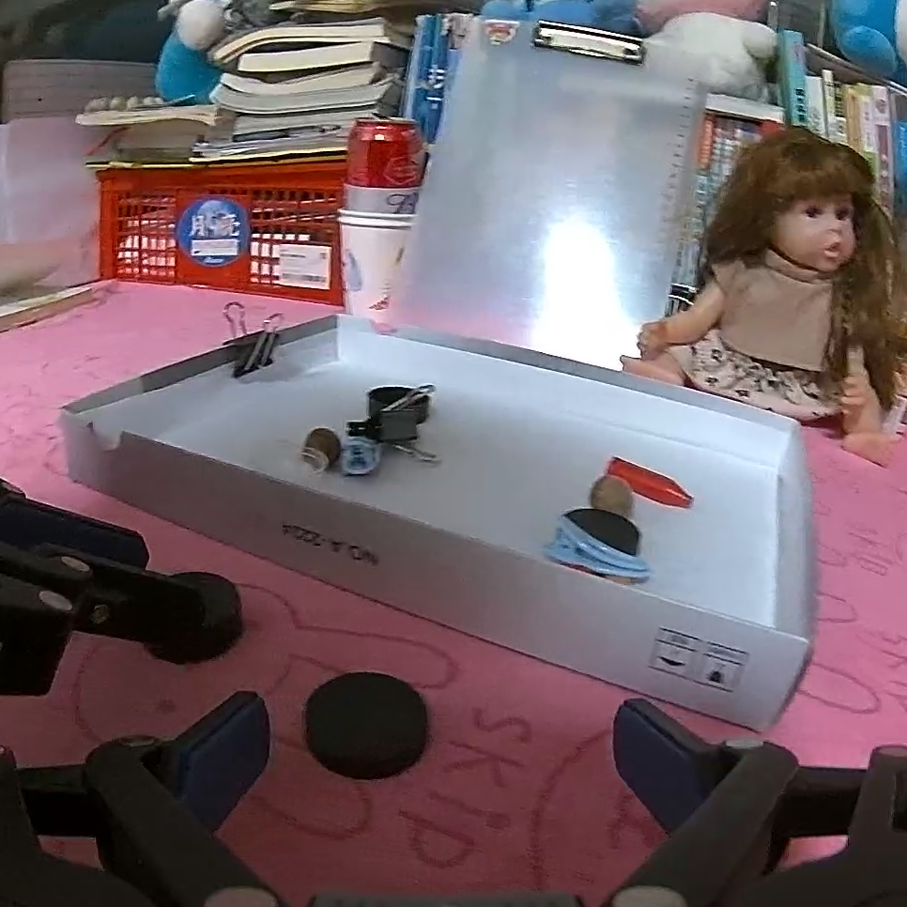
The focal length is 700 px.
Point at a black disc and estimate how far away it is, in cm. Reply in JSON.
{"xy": [363, 724], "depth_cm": 17.7}
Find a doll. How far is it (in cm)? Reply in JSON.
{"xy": [802, 304], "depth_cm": 45.5}
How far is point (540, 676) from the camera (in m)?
0.209
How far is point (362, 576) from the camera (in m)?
0.230
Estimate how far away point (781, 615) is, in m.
0.233
